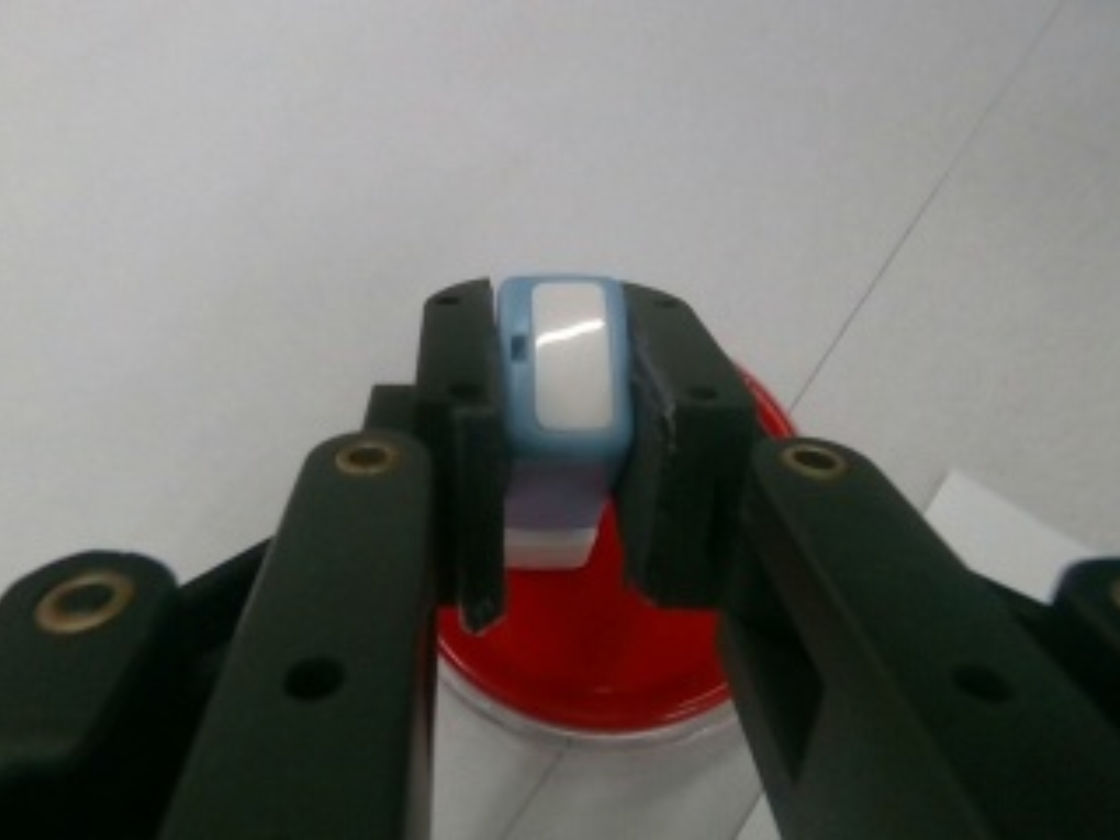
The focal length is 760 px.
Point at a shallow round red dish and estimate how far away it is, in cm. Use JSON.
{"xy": [596, 663], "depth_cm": 12.4}
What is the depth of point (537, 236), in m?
0.179
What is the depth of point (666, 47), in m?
0.205
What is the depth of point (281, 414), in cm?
16.2
